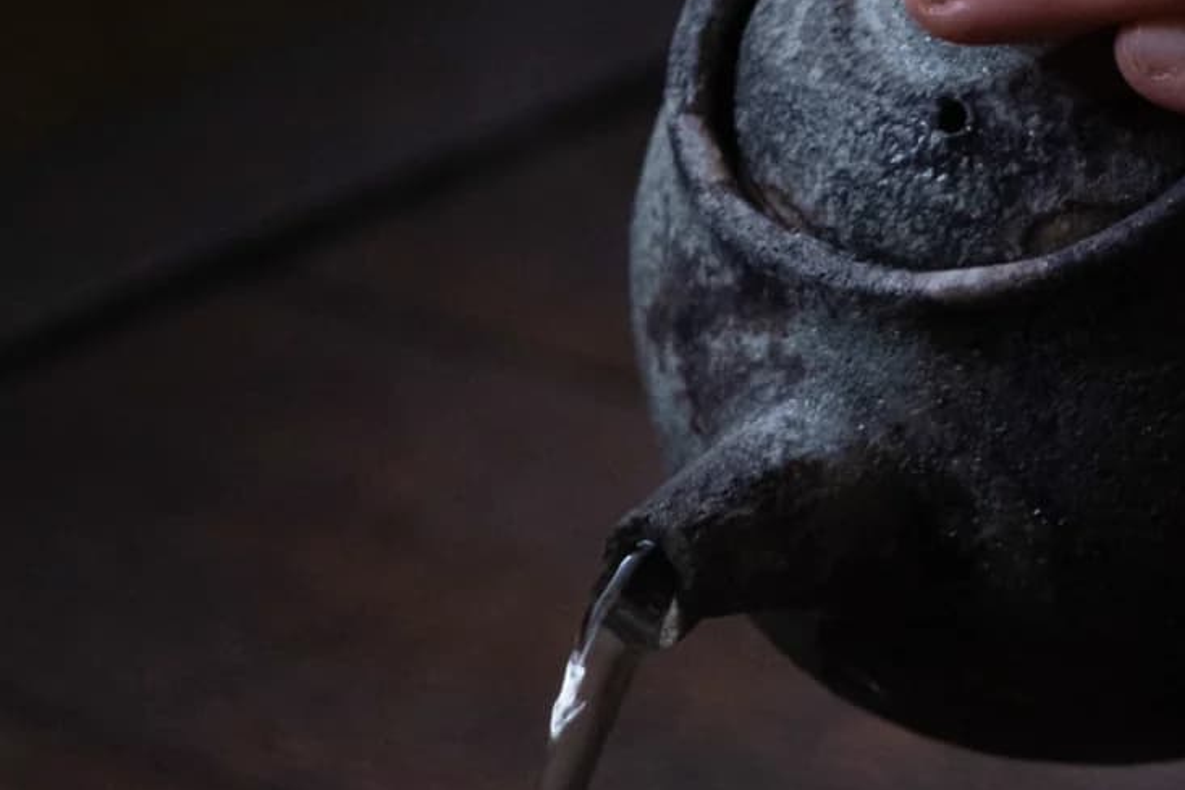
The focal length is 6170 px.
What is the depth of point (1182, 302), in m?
0.605
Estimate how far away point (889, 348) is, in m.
0.611
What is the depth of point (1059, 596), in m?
0.618
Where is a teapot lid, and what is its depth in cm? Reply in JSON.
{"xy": [933, 112], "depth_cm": 61.3}
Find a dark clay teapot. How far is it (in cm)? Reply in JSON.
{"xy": [1082, 361], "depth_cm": 60.6}
